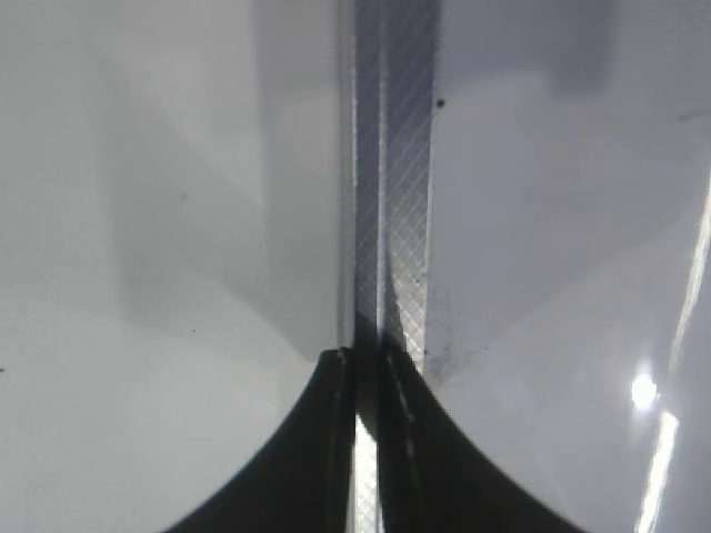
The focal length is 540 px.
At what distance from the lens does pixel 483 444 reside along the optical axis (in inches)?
6.33

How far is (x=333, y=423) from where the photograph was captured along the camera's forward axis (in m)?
0.087

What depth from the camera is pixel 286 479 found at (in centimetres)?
7.1

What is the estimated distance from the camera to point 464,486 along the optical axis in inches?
2.78

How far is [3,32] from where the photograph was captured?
0.127 metres
